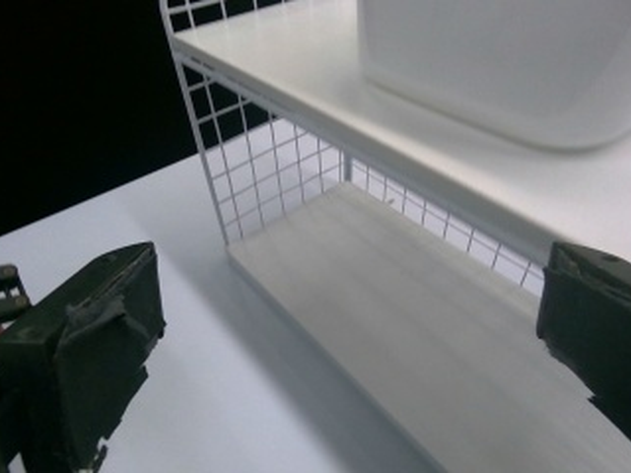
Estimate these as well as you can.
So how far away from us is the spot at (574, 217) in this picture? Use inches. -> The spot at (574, 217) sits about 4.9 in away.
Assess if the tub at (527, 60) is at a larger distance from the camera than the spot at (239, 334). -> no
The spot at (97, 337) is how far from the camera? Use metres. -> Its depth is about 0.069 m.
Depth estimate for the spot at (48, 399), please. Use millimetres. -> Approximately 60 mm.
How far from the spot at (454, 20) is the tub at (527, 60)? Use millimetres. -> My estimate is 29 mm.
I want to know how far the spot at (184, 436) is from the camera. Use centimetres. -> 28.8 cm from the camera.
